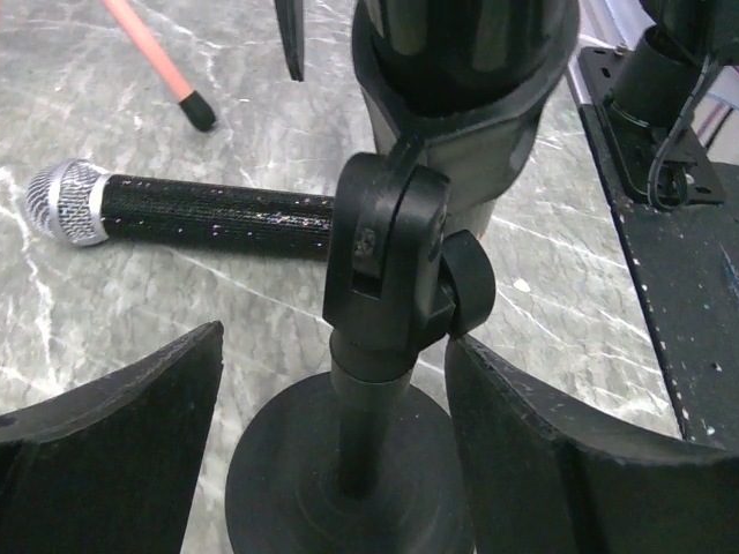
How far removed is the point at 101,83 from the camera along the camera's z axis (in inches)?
15.96

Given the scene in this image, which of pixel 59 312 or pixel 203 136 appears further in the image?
pixel 203 136

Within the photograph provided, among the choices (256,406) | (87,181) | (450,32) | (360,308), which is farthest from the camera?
(87,181)

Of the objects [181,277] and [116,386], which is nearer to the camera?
[116,386]

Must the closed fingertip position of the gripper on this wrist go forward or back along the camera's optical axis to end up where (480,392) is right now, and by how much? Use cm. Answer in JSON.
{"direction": "back", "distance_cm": 3.7}

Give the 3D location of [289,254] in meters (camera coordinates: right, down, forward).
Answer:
(-0.048, -0.013, 0.293)

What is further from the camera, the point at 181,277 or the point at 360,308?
the point at 181,277

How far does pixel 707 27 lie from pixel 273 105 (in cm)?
30.4

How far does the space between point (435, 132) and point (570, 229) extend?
265 mm

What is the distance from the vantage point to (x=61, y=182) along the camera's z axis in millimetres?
268

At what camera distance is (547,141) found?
0.400m

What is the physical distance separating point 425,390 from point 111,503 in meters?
0.198

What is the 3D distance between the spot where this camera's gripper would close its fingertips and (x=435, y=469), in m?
0.115

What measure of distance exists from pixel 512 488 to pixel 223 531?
0.173 metres

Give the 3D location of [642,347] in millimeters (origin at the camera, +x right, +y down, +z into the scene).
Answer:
(158, 41, 291)

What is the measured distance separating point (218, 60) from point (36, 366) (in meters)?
0.304

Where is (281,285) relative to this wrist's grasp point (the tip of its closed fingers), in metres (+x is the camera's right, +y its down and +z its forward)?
(-0.042, -0.013, 0.149)

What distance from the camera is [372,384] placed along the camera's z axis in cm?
14.3

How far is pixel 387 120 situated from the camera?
4.48 inches

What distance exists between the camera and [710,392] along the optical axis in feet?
0.905

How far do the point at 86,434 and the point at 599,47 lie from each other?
0.534 m

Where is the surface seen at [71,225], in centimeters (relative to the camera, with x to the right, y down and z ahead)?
(-16.8, -2.9, 27.3)

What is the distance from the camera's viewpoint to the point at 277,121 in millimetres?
392

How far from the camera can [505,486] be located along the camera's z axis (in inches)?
3.71

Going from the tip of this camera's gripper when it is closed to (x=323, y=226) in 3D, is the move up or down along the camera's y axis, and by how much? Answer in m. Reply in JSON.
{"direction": "up", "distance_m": 0.047}

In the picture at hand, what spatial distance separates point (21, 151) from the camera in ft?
1.152

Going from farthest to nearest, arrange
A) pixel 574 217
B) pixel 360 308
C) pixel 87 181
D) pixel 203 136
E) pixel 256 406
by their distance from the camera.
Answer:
pixel 203 136, pixel 574 217, pixel 87 181, pixel 256 406, pixel 360 308
